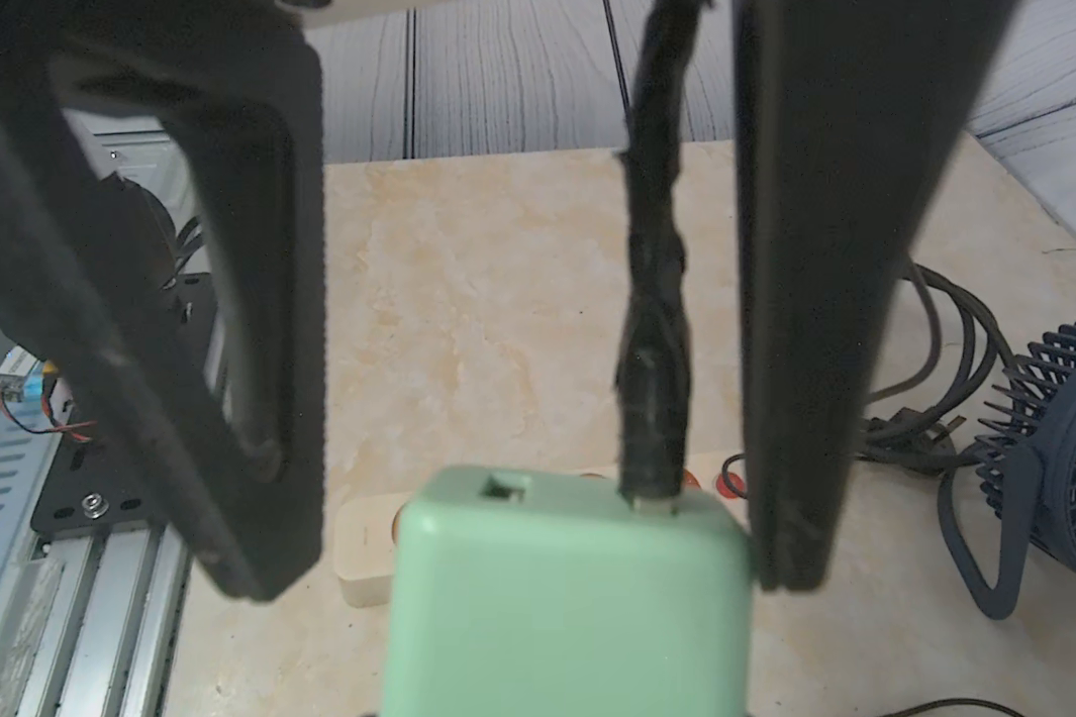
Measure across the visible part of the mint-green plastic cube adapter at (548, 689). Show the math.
Physical size ≈ 3.9 cm
Edges: (383, 681), (745, 700)
Apparent size = √((745 - 383)² + (700 - 681)²) = 362 px
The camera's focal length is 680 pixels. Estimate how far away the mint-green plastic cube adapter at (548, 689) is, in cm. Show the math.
Depth = focal length · physical size / apparent size = 680 · 3.9 / 362 = 7.3 cm
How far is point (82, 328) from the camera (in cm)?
6.4
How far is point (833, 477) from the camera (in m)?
0.07
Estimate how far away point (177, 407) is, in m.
0.07
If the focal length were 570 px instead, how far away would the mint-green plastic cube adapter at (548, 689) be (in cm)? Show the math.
Depth = focal length · physical size / apparent size = 570 · 3.9 / 362 = 6.1 cm
